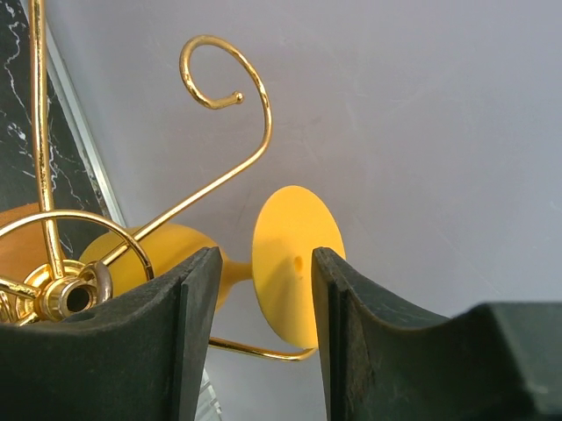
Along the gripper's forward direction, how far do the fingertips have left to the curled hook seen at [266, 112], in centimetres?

Approximately 6.6 centimetres.

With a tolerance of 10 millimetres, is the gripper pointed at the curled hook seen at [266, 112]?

Nope.

